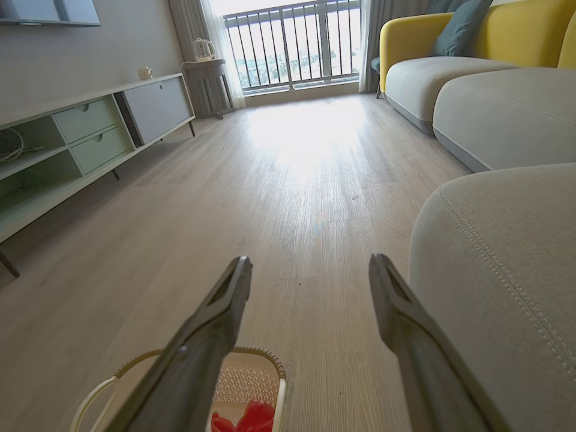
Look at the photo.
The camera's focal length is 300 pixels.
- the point at (461, 327) distance to camera (centimetres): 35.6
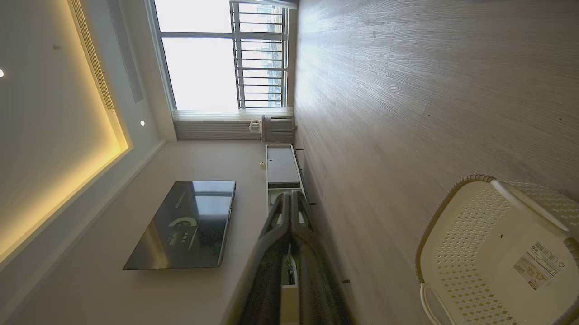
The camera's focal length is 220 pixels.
- the point at (378, 194) distance to camera (centimetres): 99.9
